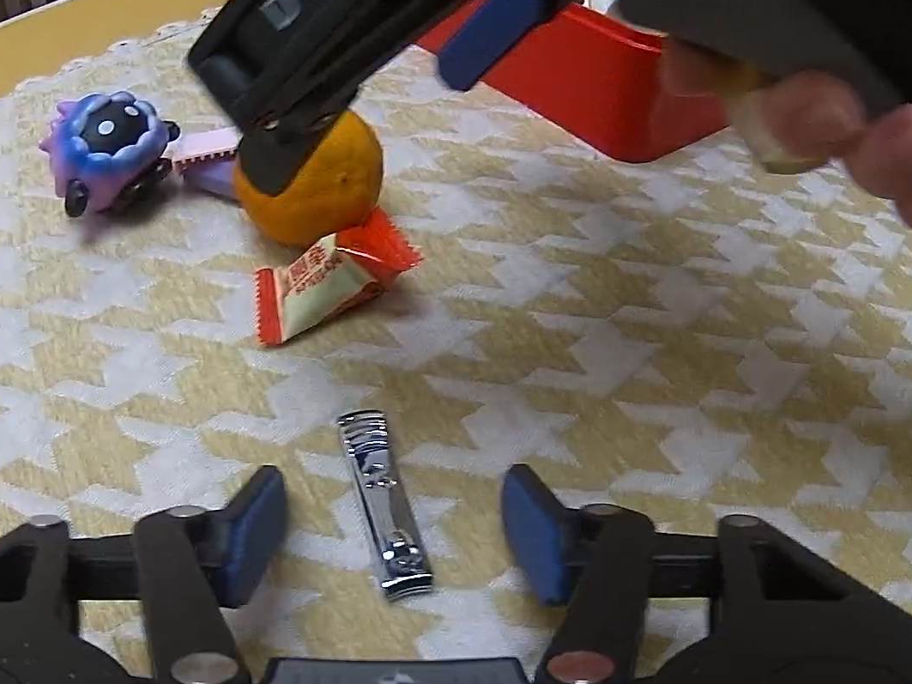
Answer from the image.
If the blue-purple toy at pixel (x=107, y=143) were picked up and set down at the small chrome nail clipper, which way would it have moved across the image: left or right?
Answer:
right
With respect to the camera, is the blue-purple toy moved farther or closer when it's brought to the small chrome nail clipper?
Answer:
closer
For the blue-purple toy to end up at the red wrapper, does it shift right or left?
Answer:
right
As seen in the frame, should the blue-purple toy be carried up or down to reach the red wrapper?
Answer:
down
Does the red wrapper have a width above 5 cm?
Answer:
no
